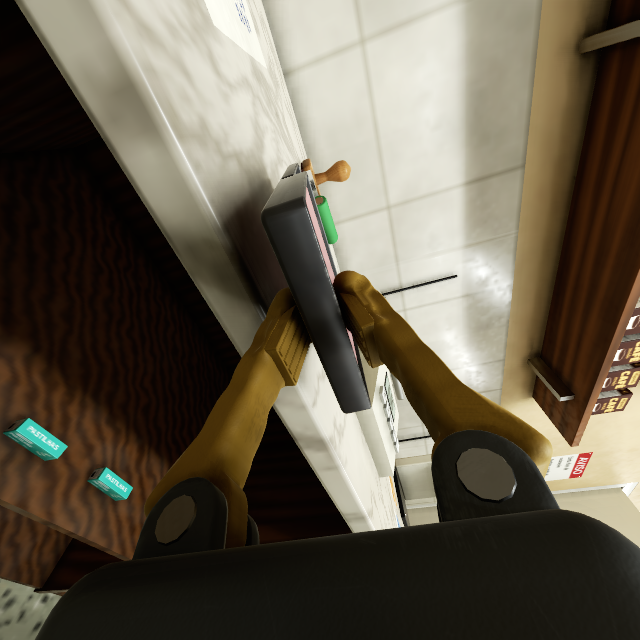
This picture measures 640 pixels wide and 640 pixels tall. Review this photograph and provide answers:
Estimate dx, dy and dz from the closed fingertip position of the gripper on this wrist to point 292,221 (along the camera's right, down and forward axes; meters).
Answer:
(-0.011, -0.024, -0.048)

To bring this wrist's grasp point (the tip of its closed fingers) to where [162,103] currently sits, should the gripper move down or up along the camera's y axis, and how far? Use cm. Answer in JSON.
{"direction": "up", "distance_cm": 7.1}

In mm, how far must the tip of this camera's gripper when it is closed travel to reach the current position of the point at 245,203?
76

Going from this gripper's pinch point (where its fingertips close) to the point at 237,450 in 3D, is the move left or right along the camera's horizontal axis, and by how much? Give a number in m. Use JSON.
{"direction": "left", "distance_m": 0.026}

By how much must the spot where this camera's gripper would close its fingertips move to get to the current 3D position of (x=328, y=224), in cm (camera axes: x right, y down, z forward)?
(1.3, -16.1, 34.6)

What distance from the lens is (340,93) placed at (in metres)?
0.53

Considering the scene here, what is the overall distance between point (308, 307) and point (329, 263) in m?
0.06

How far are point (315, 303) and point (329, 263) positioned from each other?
0.06m

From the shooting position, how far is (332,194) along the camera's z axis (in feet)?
2.09

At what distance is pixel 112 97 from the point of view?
0.312 ft

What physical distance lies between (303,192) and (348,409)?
10.5 centimetres

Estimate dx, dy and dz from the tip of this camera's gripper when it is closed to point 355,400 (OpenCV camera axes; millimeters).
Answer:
(16, 48, 3)

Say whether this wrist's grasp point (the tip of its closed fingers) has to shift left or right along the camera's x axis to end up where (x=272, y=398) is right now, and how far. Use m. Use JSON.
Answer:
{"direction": "left", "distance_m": 0.020}

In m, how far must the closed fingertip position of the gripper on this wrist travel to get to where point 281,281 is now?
0.06

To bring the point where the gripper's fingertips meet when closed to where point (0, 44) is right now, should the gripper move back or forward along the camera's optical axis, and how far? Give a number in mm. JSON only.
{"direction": "forward", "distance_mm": 69}

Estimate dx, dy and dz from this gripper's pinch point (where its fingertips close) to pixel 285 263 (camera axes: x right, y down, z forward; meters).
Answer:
(-0.014, -0.012, -0.040)

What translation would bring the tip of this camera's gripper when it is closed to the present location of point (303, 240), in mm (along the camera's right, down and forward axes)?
(-7, -19, -44)

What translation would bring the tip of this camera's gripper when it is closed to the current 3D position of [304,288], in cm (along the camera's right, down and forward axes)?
(-0.8, -0.4, -3.4)

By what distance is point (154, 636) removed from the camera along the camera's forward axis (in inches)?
1.41

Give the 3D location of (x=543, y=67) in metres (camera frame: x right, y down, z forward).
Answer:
(0.414, -0.468, 0.506)
